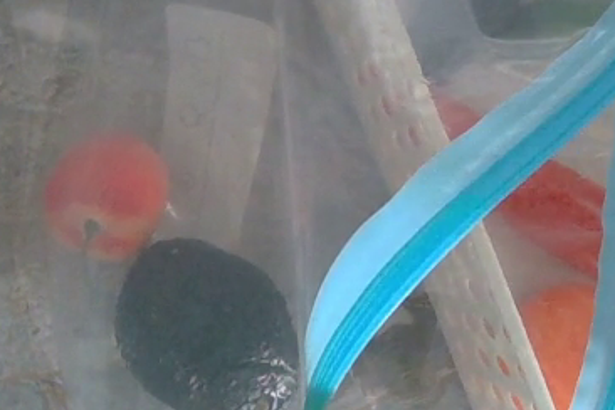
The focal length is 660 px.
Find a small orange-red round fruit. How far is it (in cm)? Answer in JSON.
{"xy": [106, 192], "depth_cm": 26.1}
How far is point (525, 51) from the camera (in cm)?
29.9
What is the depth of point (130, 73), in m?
0.27
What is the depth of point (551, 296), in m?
0.28
